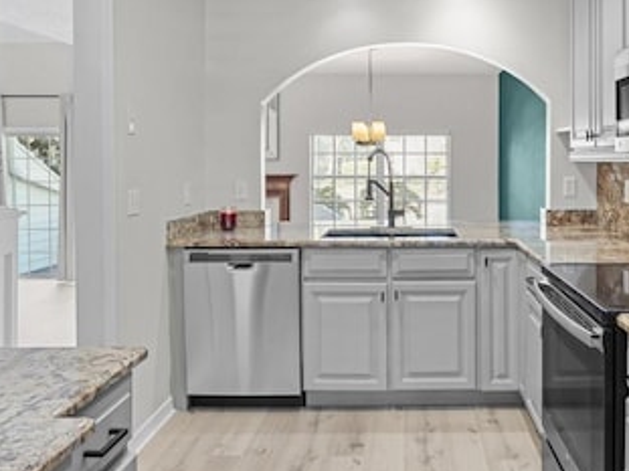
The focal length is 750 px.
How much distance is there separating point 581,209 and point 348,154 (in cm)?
541

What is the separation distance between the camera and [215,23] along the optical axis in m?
4.45

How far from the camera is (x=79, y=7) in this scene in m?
3.10

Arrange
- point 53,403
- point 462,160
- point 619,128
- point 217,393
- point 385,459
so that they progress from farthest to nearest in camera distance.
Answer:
point 462,160
point 217,393
point 385,459
point 619,128
point 53,403

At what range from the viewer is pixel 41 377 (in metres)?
1.60

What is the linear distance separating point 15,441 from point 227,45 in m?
3.50

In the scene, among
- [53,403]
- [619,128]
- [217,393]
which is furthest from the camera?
[217,393]

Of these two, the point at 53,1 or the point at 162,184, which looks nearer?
the point at 162,184

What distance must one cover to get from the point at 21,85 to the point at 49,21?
1.67 m

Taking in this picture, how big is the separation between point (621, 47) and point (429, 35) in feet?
5.34

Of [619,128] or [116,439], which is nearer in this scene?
[116,439]

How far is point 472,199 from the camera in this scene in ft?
30.2

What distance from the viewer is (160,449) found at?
359cm

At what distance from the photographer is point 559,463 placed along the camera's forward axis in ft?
8.44

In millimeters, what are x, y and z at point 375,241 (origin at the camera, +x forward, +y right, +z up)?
(3900, 322, -26)

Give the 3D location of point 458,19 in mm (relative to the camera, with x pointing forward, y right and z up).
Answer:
(4245, 846, 1277)

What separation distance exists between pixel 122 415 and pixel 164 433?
2.19 metres

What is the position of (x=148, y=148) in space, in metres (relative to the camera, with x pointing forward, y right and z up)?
(3.60, -0.77, 0.42)

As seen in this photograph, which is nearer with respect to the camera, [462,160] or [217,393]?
[217,393]

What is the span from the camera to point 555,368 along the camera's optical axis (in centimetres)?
258

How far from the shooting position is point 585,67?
3379 millimetres

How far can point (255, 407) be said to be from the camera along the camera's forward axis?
4097 millimetres

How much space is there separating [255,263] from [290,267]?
18 centimetres
